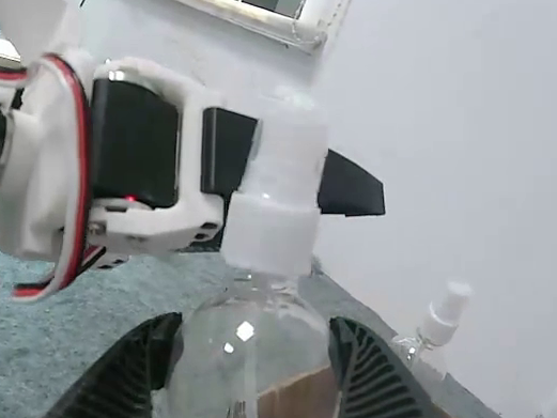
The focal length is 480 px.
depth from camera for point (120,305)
39.4 cm

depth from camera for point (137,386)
10.4 cm

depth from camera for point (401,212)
56.6 cm

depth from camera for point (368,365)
10.8 cm

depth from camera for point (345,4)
64.0 cm

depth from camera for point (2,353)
30.4 cm

